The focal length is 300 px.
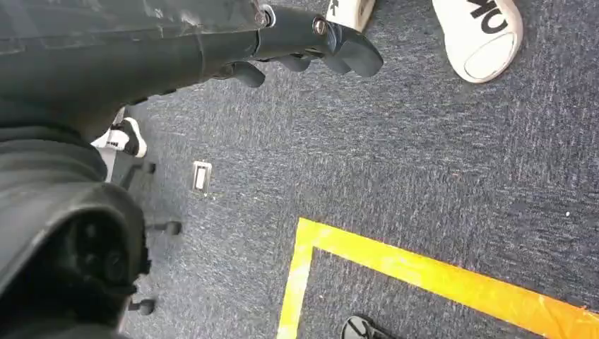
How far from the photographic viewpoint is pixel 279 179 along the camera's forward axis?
78.4 cm

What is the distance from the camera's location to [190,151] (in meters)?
1.074

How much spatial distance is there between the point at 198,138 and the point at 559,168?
96.3cm

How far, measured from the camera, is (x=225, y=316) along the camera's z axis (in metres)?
0.879

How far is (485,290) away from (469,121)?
27.7 cm

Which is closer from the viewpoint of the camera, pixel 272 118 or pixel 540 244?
pixel 540 244

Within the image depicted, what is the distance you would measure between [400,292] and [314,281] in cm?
20.2

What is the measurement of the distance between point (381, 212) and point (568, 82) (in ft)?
1.165

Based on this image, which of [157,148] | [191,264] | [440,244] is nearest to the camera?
[440,244]

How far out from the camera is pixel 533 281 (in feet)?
1.442

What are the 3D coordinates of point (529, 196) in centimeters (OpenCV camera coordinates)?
(34.0, 3.9, 45.3)

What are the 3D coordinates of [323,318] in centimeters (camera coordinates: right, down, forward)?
(4.1, 32.6, 66.4)

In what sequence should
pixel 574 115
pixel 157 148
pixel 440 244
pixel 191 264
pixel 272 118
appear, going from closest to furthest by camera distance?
1. pixel 574 115
2. pixel 440 244
3. pixel 272 118
4. pixel 191 264
5. pixel 157 148

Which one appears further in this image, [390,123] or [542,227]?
[390,123]

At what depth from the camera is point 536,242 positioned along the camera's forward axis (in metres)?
0.442

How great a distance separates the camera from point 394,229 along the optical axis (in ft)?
1.899

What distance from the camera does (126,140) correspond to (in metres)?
1.258

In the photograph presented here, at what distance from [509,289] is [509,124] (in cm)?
25.7

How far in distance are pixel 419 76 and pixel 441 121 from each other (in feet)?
0.337

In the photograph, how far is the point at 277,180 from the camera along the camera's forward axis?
0.789 meters

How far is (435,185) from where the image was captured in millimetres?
539

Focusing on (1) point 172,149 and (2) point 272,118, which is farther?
(1) point 172,149

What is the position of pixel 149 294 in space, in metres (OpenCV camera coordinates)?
(-0.603, 0.479, 1.164)
